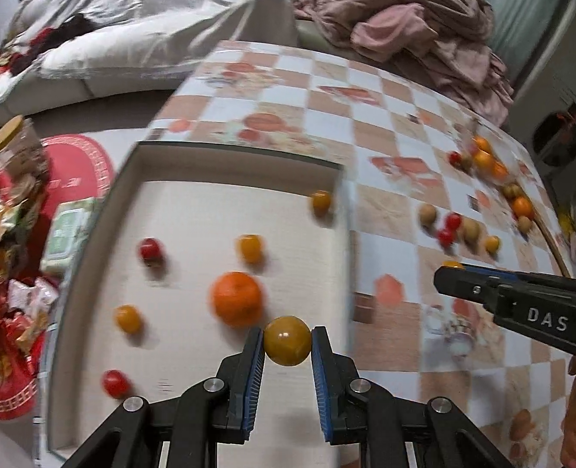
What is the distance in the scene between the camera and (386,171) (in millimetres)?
300

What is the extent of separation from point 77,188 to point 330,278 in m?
0.58

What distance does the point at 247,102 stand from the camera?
1.094 feet

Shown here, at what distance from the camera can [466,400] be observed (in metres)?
0.17

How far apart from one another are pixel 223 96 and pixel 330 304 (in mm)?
314

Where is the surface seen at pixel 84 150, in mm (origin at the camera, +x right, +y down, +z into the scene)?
(-517, -234, 515)

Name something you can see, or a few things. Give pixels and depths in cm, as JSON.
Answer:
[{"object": "white tray", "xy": [182, 213], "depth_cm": 22.8}, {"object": "yellow tomato", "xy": [286, 340], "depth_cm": 10.5}]

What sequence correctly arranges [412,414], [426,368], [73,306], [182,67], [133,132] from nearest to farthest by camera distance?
[412,414] → [73,306] → [426,368] → [182,67] → [133,132]

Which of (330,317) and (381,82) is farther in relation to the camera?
(381,82)

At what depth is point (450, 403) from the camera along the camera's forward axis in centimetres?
5.7

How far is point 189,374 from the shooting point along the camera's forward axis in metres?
0.16

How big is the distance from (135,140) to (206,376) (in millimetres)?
1199

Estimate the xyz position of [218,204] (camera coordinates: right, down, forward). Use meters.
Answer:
(-0.063, -0.028, 0.238)

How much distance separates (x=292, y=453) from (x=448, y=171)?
388 millimetres

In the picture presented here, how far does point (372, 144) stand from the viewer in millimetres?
323

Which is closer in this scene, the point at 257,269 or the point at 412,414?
the point at 412,414

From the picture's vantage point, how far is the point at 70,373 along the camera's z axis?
0.440 feet

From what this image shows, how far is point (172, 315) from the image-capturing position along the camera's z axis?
180 millimetres
